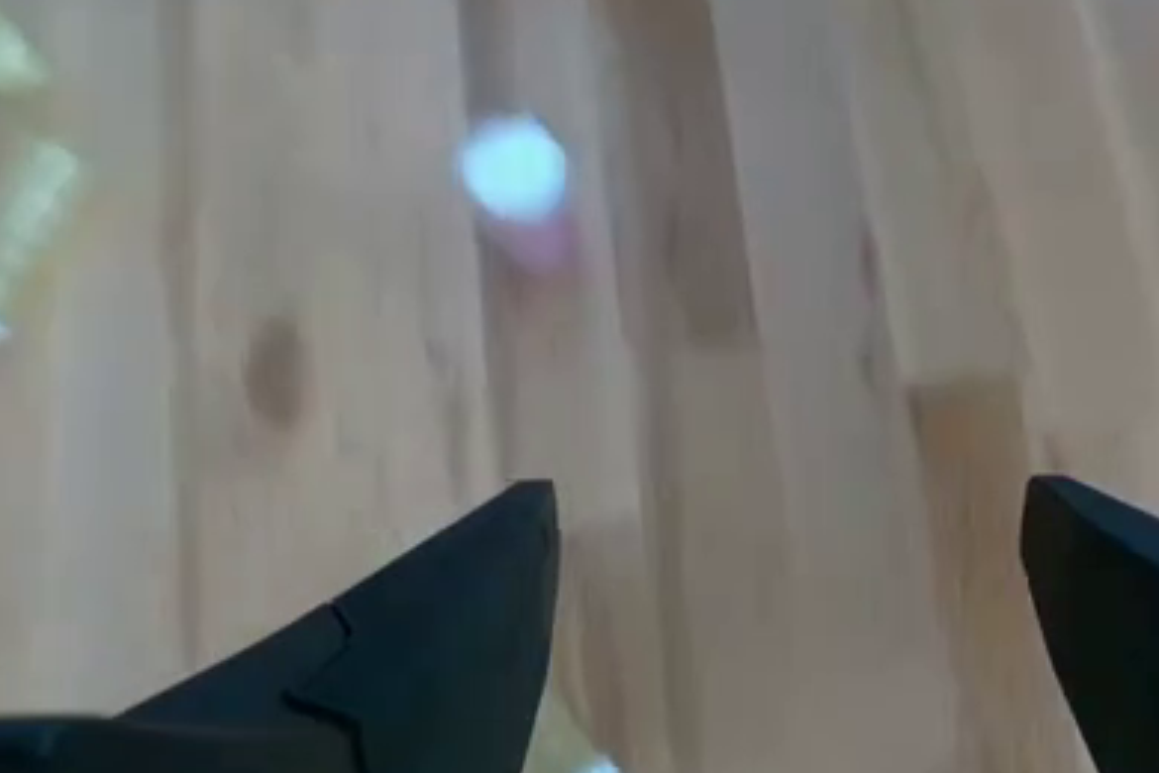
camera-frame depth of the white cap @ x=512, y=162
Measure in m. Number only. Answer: 0.256
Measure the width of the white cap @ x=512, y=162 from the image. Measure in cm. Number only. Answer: 2.8
